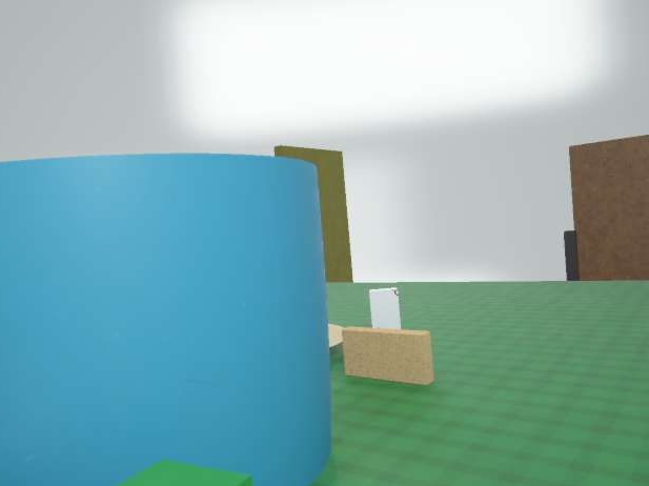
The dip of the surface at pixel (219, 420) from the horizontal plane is 88 deg.
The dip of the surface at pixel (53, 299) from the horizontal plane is 89 deg.
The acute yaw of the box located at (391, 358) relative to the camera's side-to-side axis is 38 deg.
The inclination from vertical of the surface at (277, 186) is 0 deg.
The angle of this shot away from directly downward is 88 deg.
